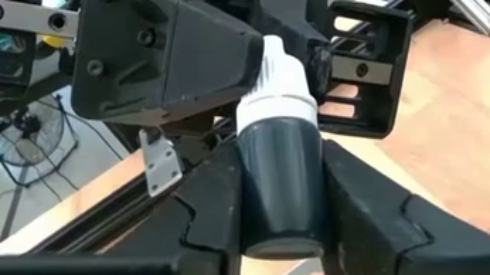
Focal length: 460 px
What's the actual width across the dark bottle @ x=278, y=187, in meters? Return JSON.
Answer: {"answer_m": 0.016}
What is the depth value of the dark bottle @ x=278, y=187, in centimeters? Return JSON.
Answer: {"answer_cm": 8.5}
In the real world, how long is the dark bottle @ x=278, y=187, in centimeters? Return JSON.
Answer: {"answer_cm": 5.1}
